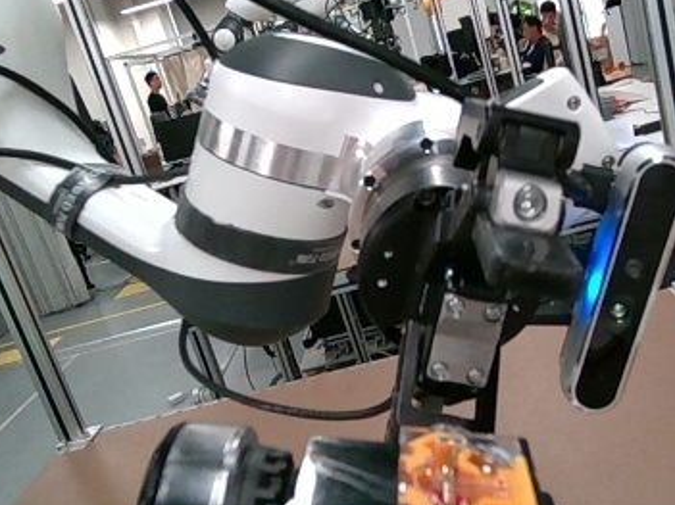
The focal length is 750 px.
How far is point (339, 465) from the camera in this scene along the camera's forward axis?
123 millimetres

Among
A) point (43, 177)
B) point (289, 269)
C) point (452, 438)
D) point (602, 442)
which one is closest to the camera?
point (452, 438)

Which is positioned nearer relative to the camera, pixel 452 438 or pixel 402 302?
pixel 452 438

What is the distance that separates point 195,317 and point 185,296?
1.5 cm

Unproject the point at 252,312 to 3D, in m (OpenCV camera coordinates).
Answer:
(-0.043, 0.031, 0.395)

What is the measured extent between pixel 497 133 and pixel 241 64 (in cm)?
13.7

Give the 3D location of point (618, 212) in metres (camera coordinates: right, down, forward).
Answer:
(0.111, -0.016, 0.284)

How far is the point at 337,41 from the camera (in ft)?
1.248

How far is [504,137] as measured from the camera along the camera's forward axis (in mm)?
282

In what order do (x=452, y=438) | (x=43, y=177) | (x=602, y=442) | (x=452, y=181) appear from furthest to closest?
(x=602, y=442) → (x=43, y=177) → (x=452, y=181) → (x=452, y=438)

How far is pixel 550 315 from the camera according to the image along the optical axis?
1.331 ft

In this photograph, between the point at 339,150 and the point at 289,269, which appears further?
the point at 289,269

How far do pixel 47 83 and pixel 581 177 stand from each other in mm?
304

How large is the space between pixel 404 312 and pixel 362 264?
1.19 inches

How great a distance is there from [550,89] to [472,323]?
10.8 cm

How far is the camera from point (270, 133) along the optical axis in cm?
35.1

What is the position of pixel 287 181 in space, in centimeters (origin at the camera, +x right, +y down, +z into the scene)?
(-2.3, -3.4, 35.8)

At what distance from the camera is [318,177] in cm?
35.7

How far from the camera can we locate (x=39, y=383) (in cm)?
140.6

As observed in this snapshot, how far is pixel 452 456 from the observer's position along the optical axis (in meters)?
0.130

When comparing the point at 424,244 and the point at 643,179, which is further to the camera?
the point at 424,244

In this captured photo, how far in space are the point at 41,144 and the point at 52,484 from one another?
3.367 feet

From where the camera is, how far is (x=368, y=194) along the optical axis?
0.352m
